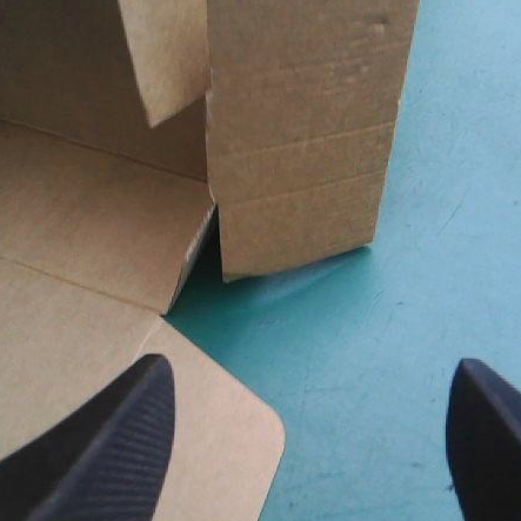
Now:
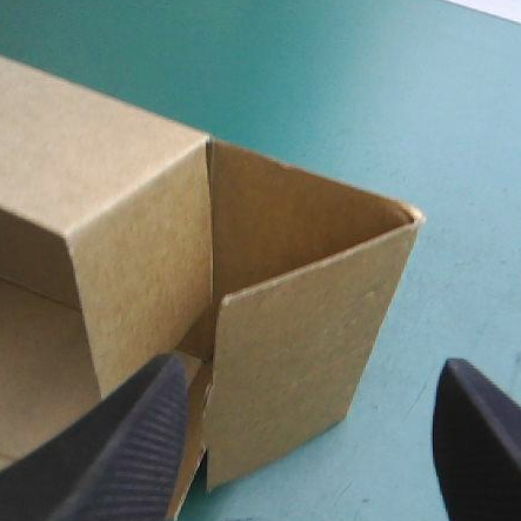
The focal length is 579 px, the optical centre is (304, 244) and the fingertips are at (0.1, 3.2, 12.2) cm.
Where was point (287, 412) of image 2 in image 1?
[301, 189]
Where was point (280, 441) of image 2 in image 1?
[297, 235]
